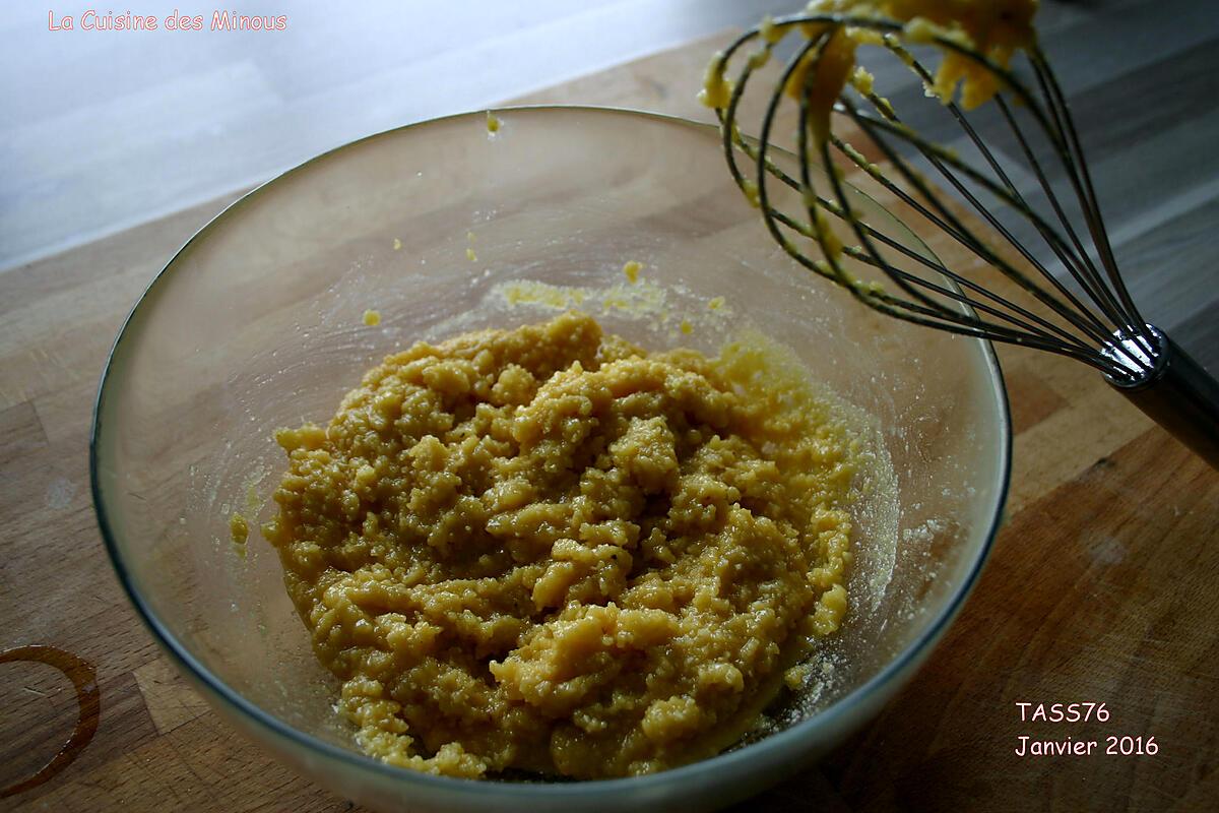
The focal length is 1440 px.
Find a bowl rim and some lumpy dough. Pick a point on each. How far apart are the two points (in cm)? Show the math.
Bowl rim: pixel (492, 786), depth ≈ 31.8 cm
Lumpy dough: pixel (566, 548), depth ≈ 39.9 cm
Difference in the image plane ≈ 4.7 cm
Depth difference = 39.9 − 31.8 = 8.1 cm
Distance = √(difference in the image plane² + depth difference²) = √(4.7² + 8.1²) = 9.4 cm
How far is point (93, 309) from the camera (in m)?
0.50
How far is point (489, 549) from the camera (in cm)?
41.4
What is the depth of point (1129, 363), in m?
0.41
